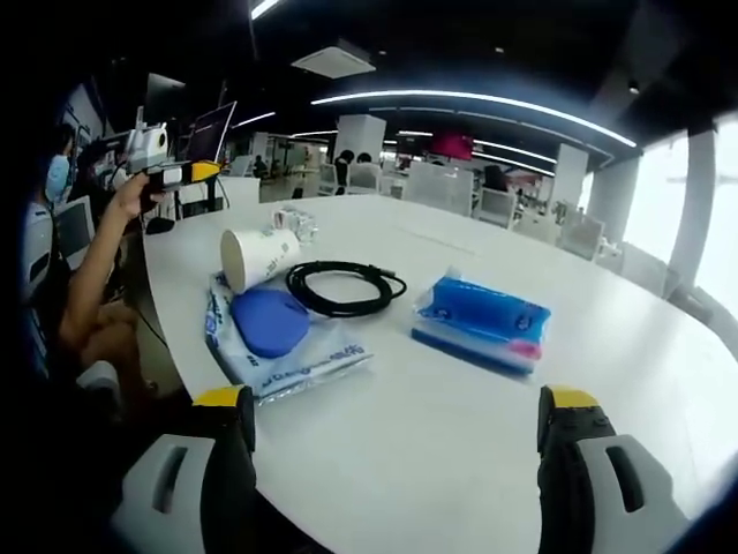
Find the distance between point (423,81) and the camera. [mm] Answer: The depth of point (423,81) is 3080 mm.
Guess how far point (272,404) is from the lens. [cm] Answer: The range from the camera to point (272,404) is 15.1 cm.
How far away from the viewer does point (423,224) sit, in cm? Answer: The depth of point (423,224) is 76.8 cm.
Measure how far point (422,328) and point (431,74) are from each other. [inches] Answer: Taking depth into account, point (422,328) and point (431,74) are 167.3 in apart.
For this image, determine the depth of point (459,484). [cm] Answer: Looking through the camera, point (459,484) is about 11.5 cm away.
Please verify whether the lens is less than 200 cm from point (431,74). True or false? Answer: false
